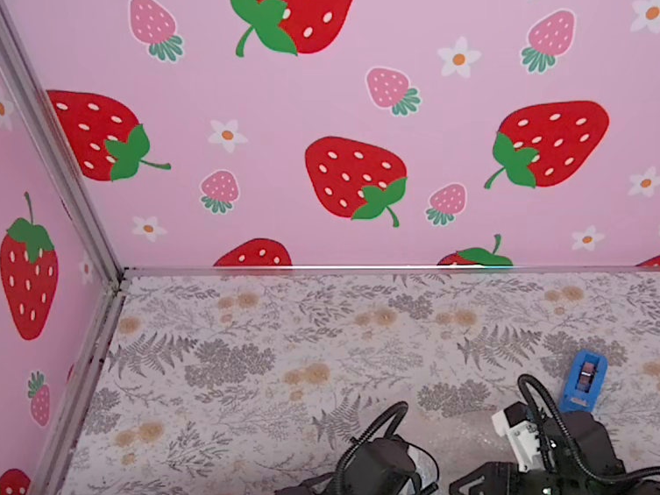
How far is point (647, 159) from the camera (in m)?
1.10
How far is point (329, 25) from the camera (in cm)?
92.1
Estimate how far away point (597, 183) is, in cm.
112.9
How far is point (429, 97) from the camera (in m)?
1.00
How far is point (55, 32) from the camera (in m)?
0.92
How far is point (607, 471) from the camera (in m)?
0.70
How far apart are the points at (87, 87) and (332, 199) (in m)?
0.43
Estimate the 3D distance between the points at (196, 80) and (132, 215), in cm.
31.0
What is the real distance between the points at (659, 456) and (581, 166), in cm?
50.0
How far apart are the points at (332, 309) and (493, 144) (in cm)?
40.6
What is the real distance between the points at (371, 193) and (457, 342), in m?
0.31
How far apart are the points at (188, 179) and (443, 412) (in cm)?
59.4
